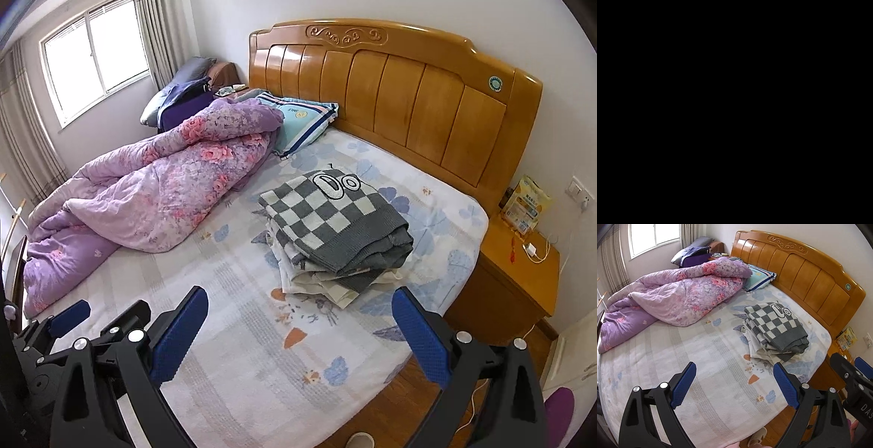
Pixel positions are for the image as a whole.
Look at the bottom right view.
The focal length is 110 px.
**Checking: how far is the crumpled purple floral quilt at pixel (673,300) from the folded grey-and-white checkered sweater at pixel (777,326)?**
69.3 cm

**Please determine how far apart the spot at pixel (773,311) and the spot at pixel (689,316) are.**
52.0 cm

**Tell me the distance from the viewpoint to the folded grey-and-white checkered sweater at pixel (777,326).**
54.5 cm

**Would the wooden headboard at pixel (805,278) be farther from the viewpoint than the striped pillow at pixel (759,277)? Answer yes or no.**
no

